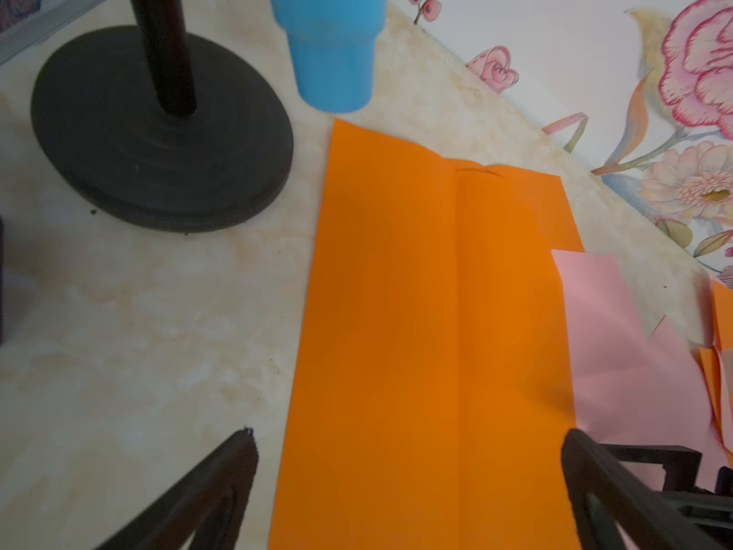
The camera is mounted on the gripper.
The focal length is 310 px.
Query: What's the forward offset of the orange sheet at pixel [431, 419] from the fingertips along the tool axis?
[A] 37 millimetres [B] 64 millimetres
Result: B
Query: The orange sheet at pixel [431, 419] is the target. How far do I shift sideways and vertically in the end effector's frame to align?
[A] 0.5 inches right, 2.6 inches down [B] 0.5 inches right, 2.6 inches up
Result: A
